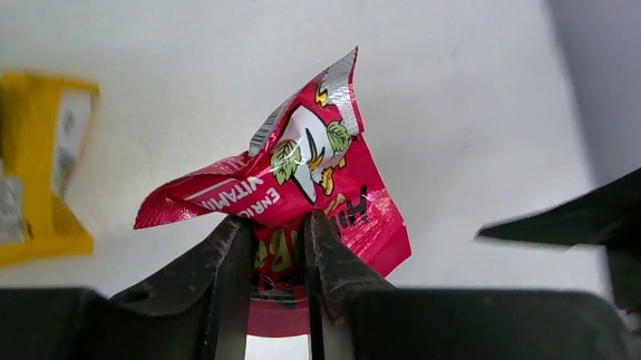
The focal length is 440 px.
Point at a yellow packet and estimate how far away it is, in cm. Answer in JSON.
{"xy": [48, 108], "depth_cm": 29.0}
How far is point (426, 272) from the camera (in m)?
0.43
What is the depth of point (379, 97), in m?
0.43
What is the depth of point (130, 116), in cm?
33.5
